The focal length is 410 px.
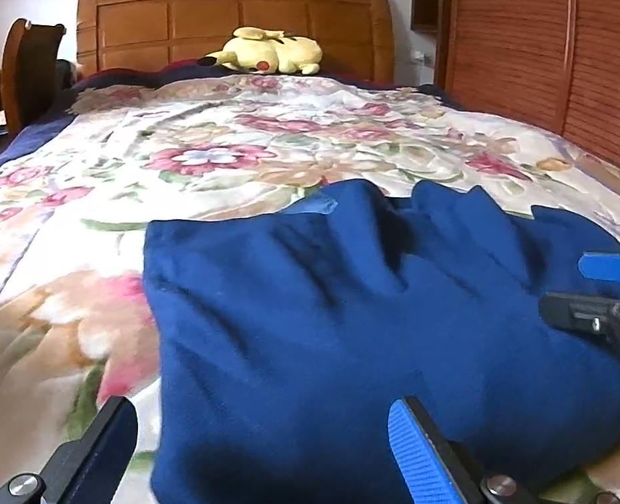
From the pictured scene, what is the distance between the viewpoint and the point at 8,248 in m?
0.334

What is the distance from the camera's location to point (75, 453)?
0.074 m

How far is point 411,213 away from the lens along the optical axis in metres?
0.390

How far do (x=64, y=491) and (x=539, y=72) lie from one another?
144.9 cm

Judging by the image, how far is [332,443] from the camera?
0.425 feet

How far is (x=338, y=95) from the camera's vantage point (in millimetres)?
1316

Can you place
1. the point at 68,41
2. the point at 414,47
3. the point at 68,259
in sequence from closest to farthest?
the point at 68,259
the point at 68,41
the point at 414,47

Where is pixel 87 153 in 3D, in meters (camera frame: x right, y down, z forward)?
(-0.397, -0.192, 0.659)

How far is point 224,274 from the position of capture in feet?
0.779

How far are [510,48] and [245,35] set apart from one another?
3.186 ft

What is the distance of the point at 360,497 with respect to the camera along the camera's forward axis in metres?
0.118

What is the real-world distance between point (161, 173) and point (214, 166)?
0.255 ft

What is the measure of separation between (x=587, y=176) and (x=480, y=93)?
0.813m

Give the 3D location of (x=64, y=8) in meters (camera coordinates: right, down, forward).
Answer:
(-1.013, -1.118, 1.337)

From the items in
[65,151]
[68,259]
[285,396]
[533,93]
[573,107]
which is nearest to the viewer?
[285,396]

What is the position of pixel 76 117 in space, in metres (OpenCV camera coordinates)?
(-0.632, -0.396, 0.974)

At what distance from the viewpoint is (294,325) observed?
0.193 m

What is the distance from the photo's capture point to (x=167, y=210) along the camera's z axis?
419 millimetres

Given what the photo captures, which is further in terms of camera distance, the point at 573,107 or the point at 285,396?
the point at 573,107

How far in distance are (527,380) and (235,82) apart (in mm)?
1355

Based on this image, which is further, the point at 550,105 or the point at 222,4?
the point at 222,4

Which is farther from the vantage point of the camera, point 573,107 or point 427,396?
point 573,107

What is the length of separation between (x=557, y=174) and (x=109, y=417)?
2.844 ft
